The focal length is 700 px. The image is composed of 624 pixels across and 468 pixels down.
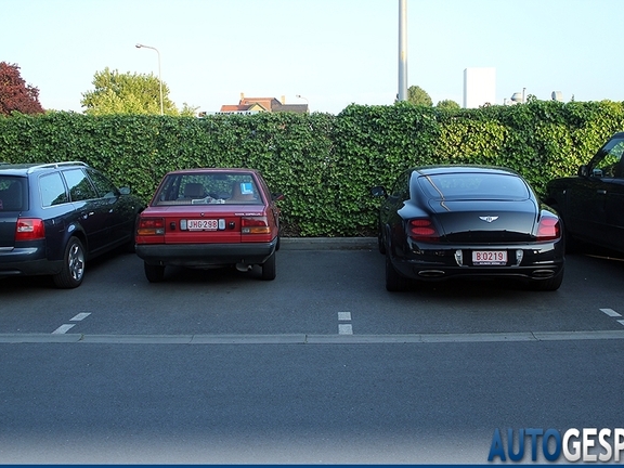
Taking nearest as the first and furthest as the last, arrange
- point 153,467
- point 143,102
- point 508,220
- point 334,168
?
point 153,467 < point 508,220 < point 334,168 < point 143,102

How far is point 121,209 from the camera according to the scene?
1105cm

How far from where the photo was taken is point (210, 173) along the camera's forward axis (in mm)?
9348

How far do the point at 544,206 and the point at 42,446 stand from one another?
6.09m

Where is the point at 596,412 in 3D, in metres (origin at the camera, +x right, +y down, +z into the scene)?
(1.87, 1.17, 4.58)

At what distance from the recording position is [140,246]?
8452mm

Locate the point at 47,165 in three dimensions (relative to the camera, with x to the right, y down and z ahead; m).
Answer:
(-3.54, -0.92, 9.40)

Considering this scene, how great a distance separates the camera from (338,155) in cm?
1262

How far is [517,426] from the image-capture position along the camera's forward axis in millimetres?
4381

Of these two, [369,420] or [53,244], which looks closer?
[369,420]

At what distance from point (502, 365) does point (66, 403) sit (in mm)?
3334

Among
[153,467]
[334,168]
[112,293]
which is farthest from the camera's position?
[334,168]

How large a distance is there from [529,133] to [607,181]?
3303mm

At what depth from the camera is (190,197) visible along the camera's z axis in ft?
30.1

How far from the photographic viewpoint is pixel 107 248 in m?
10.3

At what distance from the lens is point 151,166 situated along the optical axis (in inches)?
507

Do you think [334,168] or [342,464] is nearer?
[342,464]

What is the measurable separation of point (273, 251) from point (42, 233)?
2747mm

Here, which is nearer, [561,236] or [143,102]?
[561,236]

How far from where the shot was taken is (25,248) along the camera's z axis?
8.13 metres

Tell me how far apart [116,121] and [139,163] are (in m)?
0.85

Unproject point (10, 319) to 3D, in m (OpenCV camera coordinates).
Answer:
(-3.21, 0.91, 7.51)

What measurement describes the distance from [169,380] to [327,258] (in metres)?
5.97
